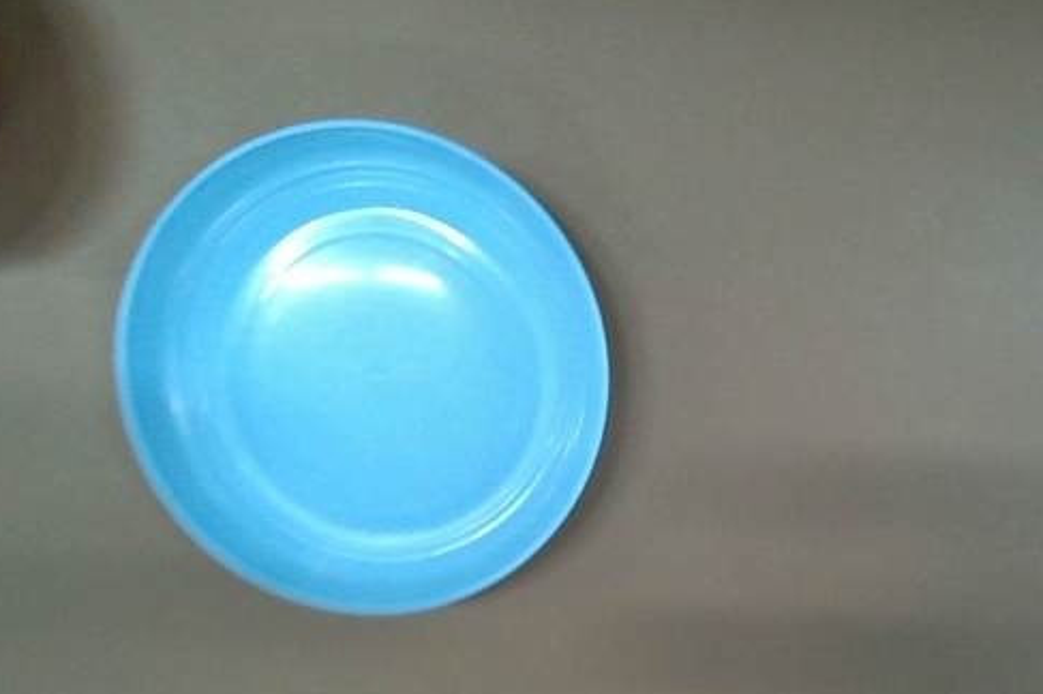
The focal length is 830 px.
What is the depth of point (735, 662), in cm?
38.2
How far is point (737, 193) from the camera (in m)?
0.346
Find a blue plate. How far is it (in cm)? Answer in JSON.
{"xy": [363, 363], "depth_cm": 35.3}
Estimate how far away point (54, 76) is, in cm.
33.7
